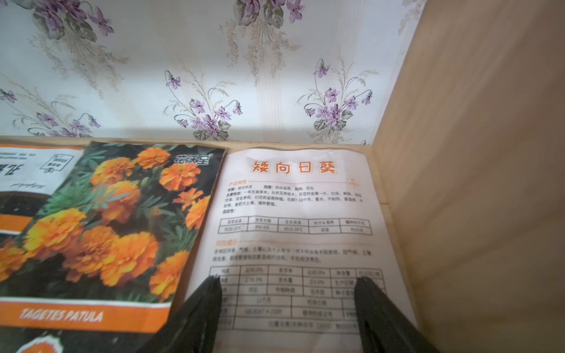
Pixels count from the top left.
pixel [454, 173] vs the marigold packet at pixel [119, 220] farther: the marigold packet at pixel [119, 220]
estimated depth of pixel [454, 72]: 0.079 m
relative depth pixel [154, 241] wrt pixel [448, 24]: 0.032 m
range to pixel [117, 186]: 0.140 m
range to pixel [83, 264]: 0.109 m
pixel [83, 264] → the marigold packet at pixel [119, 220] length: 0.026 m
